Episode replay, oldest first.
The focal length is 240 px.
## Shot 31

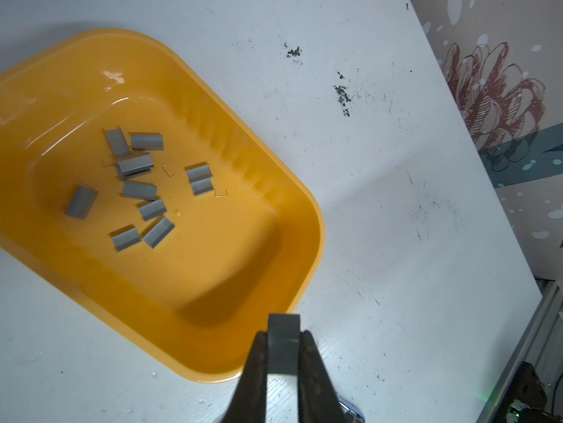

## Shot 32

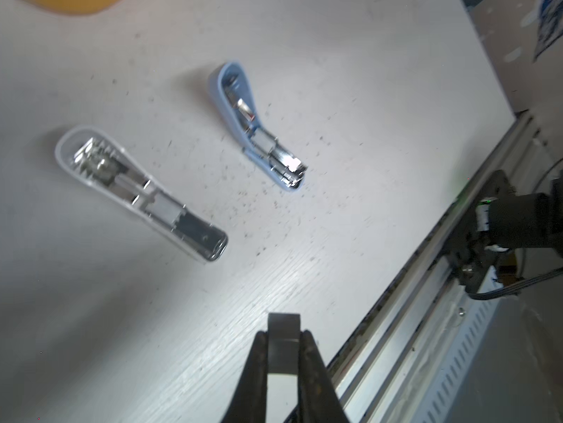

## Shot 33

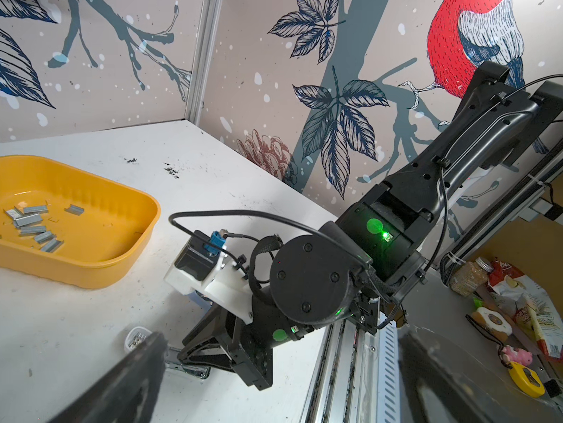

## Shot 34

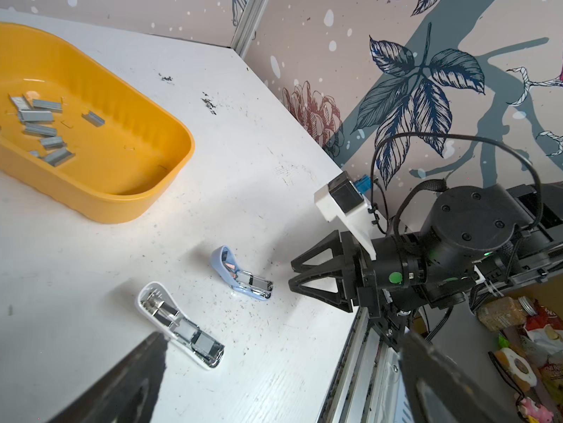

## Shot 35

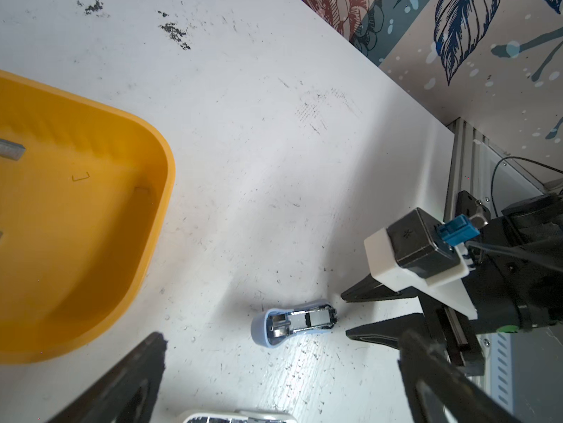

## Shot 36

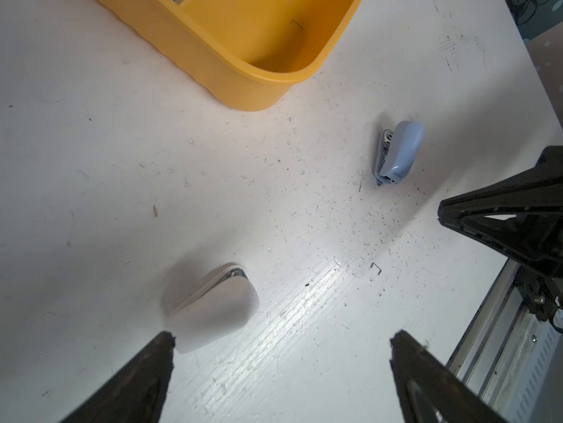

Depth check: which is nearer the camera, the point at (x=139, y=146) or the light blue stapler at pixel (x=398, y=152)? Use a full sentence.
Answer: In this photo, of the point at (x=139, y=146) and the light blue stapler at pixel (x=398, y=152), the one closer to the camera is the point at (x=139, y=146).
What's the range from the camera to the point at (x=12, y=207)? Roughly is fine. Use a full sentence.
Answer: Along the camera's viewing axis, the point at (x=12, y=207) is 14 cm out.
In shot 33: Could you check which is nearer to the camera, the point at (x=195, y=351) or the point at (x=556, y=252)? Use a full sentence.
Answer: Between the point at (x=195, y=351) and the point at (x=556, y=252), the lens is nearest to the point at (x=195, y=351).
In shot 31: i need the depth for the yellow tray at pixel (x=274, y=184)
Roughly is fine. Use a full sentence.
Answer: The estimated depth of the yellow tray at pixel (x=274, y=184) from the camera is 24 cm.
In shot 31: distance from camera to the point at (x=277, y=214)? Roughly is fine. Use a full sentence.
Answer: The camera sees the point at (x=277, y=214) at a depth of 27 cm.
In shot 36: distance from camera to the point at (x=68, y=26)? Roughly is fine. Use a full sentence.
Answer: The point at (x=68, y=26) lies at roughly 16 cm from the camera.
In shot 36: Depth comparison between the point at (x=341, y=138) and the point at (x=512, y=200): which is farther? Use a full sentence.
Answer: Between the point at (x=512, y=200) and the point at (x=341, y=138), the one that lies farther from the camera is the point at (x=341, y=138).
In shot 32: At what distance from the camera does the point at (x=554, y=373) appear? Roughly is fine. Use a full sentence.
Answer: The point at (x=554, y=373) appears at a camera distance of 36 cm.
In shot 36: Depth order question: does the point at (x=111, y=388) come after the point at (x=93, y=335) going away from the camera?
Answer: No
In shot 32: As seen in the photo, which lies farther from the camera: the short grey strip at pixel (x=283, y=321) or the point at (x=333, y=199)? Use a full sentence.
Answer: Between the short grey strip at pixel (x=283, y=321) and the point at (x=333, y=199), the greater distance from the camera belongs to the point at (x=333, y=199).
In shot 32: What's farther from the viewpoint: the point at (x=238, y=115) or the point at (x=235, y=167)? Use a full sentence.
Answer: From the camera's viewpoint, the farther of the point at (x=238, y=115) and the point at (x=235, y=167) is the point at (x=235, y=167).
